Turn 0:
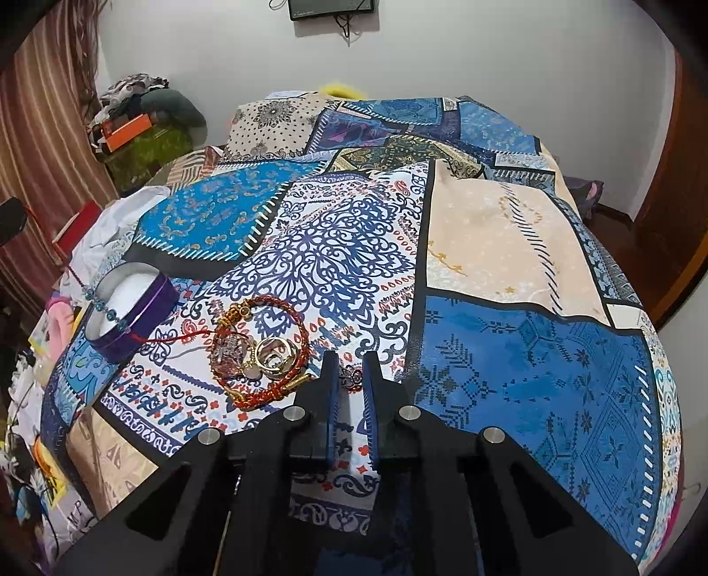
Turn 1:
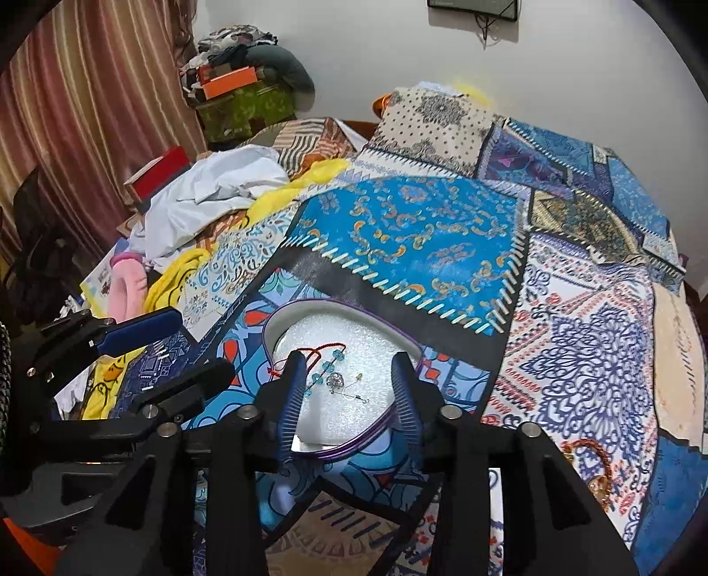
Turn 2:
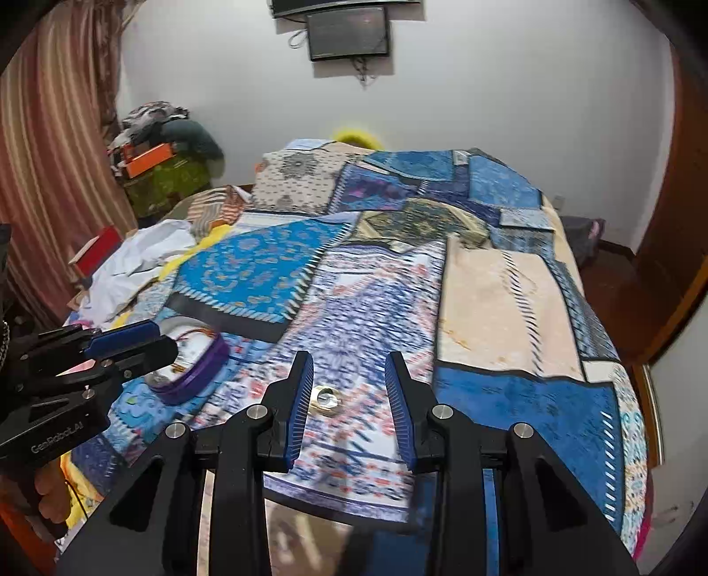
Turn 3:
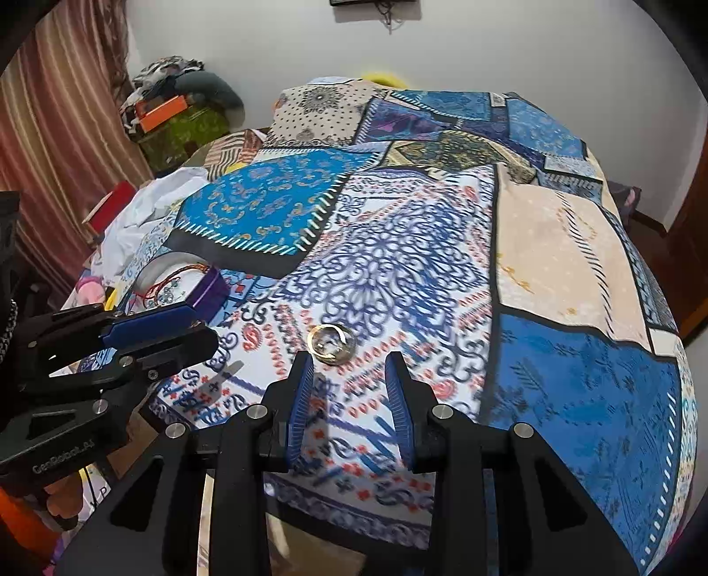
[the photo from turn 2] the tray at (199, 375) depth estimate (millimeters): 235
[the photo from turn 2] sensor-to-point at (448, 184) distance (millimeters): 635
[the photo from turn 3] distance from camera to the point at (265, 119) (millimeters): 1423
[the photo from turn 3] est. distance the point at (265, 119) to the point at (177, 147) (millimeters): 578
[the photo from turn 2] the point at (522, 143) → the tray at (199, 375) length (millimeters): 1640
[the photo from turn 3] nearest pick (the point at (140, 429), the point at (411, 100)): point at (140, 429)
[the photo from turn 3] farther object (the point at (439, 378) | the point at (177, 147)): point at (177, 147)
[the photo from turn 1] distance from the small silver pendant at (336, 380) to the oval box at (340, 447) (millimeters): 42
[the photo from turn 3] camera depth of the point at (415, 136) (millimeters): 400
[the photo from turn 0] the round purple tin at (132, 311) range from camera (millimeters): 174
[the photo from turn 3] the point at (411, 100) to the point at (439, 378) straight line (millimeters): 676
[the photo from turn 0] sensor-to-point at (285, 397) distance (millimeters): 120
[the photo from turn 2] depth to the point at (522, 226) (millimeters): 477
